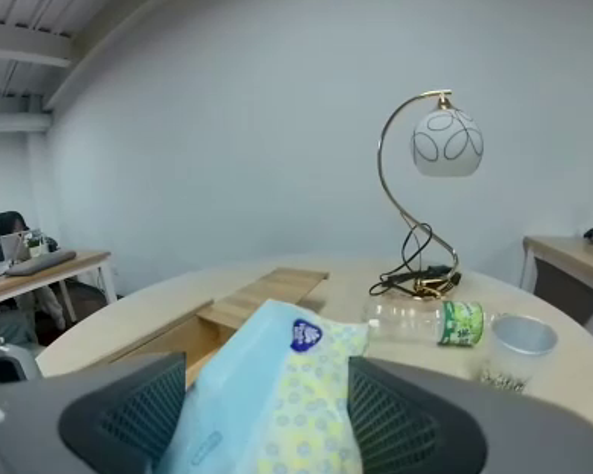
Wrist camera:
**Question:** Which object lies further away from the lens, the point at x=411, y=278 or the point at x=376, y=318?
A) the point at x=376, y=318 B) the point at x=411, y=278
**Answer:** B) the point at x=411, y=278

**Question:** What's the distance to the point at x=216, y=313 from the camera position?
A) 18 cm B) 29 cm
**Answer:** B) 29 cm

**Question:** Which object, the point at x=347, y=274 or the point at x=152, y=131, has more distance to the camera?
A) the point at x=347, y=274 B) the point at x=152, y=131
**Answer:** B) the point at x=152, y=131

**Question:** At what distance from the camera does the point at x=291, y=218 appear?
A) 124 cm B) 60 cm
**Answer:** A) 124 cm

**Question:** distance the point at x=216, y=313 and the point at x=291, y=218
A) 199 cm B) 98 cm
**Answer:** B) 98 cm

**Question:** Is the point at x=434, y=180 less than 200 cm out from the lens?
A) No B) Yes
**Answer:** B) Yes

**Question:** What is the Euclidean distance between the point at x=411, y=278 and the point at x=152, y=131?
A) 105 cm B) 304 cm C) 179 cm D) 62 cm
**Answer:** C) 179 cm

